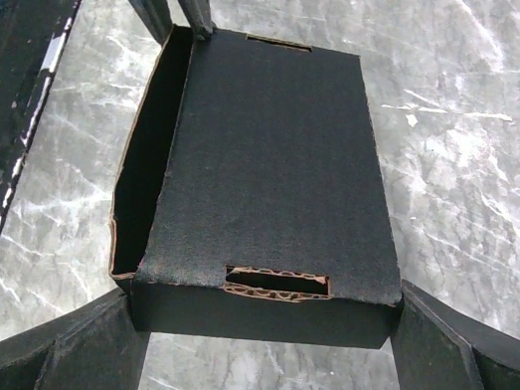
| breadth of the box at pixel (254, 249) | 85 mm |
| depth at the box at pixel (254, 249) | 124 mm |
